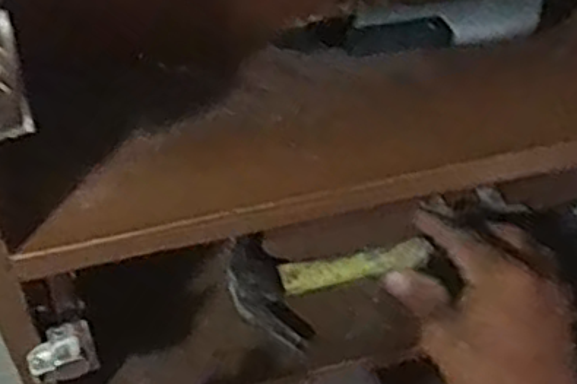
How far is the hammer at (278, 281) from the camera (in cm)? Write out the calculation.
Edges: (226, 281), (462, 285)
Physical span parallel to the image plane ≈ 17.4 cm
Span in the image = √((462 − 226)² + (285 − 281)²) = 236 px
Focal length ≈ 820 px
Distance from the camera = focal length × physical span / span in the image = 820 × 17.4 / 236 = 60.5 cm
